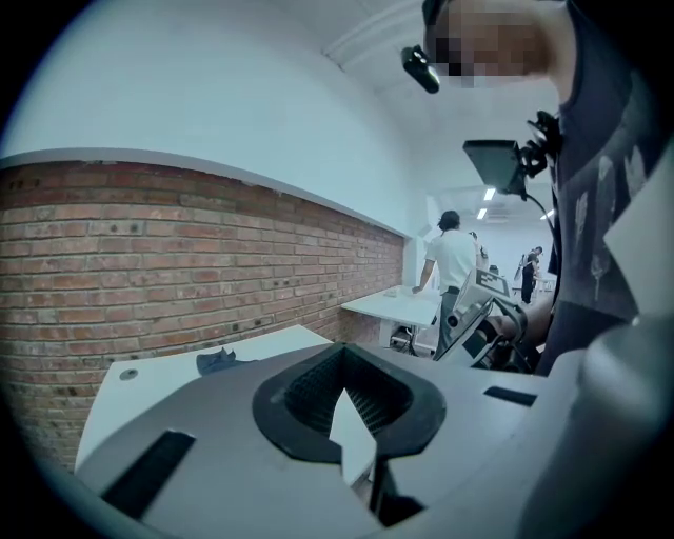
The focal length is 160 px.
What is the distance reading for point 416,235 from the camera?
2032mm

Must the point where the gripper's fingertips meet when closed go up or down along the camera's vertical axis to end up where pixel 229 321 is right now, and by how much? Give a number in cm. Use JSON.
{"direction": "down", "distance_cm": 17.8}

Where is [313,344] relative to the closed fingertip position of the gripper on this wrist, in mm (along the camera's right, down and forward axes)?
(-111, 246, 461)

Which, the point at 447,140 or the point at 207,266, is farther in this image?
the point at 447,140

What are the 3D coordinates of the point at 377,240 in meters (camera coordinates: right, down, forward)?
(0.367, -0.258, 1.523)

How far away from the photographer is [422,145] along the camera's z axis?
1.905 metres

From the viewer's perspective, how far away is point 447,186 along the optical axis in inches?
69.67

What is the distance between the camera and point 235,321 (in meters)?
0.594

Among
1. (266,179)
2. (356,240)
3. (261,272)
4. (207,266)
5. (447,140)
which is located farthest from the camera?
(447,140)

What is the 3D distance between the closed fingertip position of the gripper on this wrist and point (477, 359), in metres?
0.131

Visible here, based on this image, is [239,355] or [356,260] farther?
[356,260]

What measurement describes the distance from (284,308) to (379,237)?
1.146m

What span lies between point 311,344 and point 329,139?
1.073m

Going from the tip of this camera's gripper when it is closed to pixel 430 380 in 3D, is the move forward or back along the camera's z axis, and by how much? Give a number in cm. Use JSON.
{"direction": "back", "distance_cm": 5.6}

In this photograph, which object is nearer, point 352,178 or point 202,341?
point 202,341

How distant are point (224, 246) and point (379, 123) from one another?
5.870 feet

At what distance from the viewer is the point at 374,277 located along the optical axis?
1.506 m

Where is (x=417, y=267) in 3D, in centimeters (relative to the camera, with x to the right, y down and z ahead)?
(106.3, 1.4, 206.1)

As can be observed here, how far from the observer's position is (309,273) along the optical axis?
903 millimetres

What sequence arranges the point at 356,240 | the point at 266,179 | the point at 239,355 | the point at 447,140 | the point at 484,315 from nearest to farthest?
the point at 484,315 < the point at 239,355 < the point at 266,179 < the point at 356,240 < the point at 447,140

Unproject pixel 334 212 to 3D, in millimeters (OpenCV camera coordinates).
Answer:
(-38, -371, 1042)

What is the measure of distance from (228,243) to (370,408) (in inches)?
27.92

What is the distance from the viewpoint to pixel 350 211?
1.007 meters

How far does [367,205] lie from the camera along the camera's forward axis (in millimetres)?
1112

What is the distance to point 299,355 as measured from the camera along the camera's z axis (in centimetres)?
8.6

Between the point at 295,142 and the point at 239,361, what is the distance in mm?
910

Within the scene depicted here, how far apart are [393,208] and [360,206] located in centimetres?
61.0
